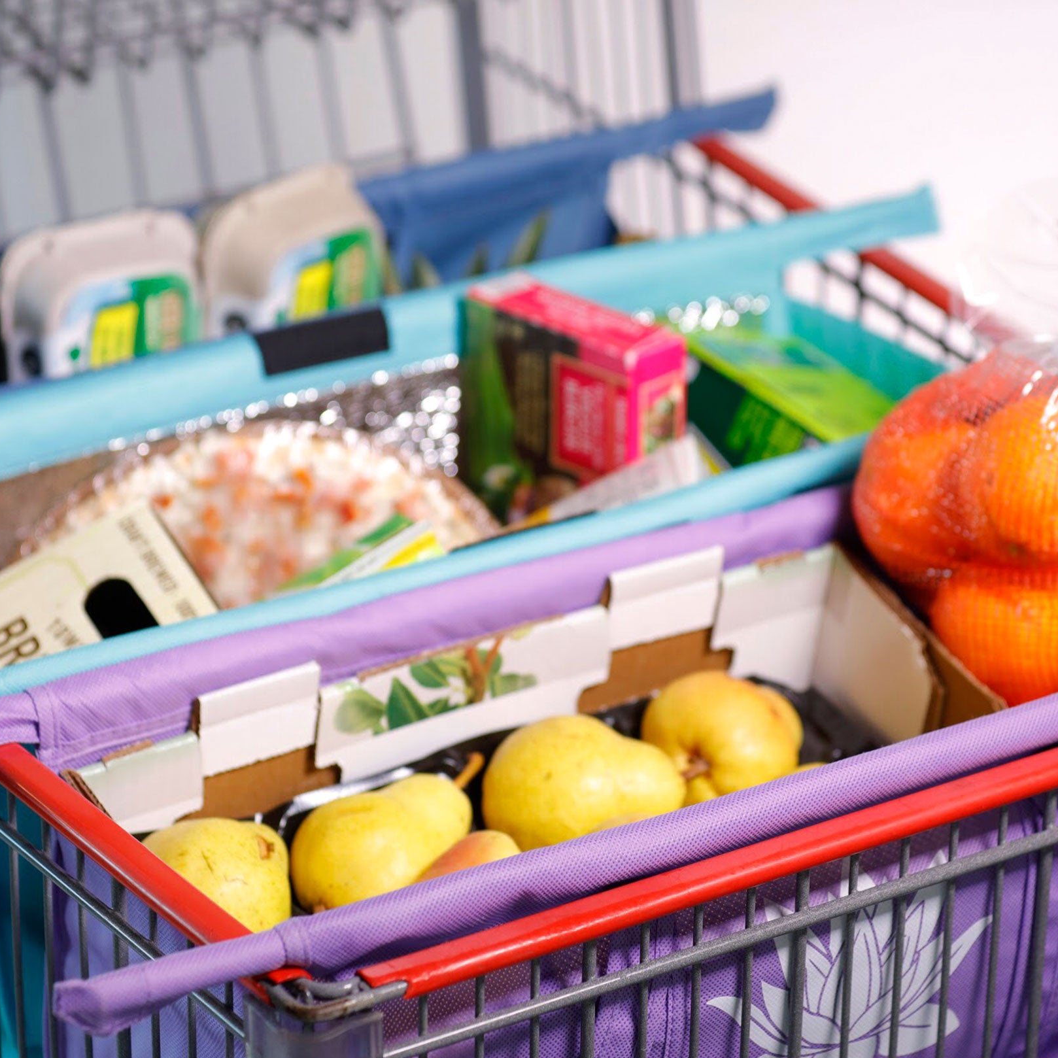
- Not the length, the width: how wide is the pink cardboard box near (x=559, y=393)?
A. 0.16 meters
B. 0.11 meters
- B
- Identify the one closer to the camera: the yellow pear near (x=574, y=781) or the green cardboard box near (x=773, y=393).
A. the green cardboard box
B. the yellow pear
- B
